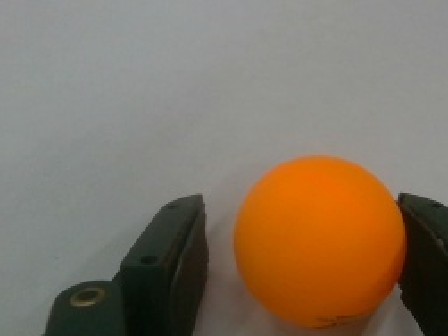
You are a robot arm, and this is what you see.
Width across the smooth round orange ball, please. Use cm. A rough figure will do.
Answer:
3 cm
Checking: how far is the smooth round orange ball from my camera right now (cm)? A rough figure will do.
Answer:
7 cm
